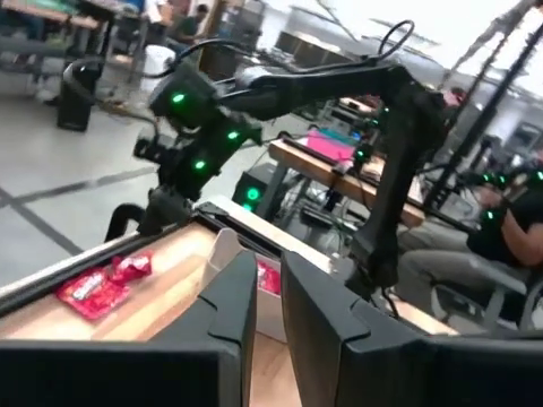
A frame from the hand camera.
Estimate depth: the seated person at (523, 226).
About 170.3 centimetres
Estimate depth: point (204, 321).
About 6.3 centimetres
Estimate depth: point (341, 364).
About 6.5 centimetres
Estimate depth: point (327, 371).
About 7.1 centimetres
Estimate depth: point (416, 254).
About 188.6 centimetres
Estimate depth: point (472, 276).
About 178.0 centimetres
